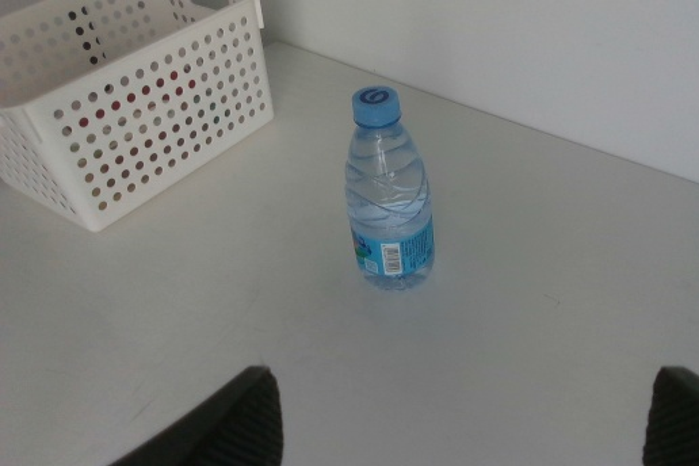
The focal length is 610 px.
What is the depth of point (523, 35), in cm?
60.7
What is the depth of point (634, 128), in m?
0.59
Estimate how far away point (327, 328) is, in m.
0.47
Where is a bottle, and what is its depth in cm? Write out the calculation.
Position in the image: (390, 190)
Edges: (346, 192), (428, 182)
Apparent size = sqrt((428 - 346)**2 + (192 - 182)**2) = 83 px
Physical size ~ 6.1 cm
Depth = focal length * physical size / apparent size = 610 * 6.1 / 83 = 44.8 cm
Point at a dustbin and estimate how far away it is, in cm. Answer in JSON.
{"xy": [136, 122], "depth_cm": 54.7}
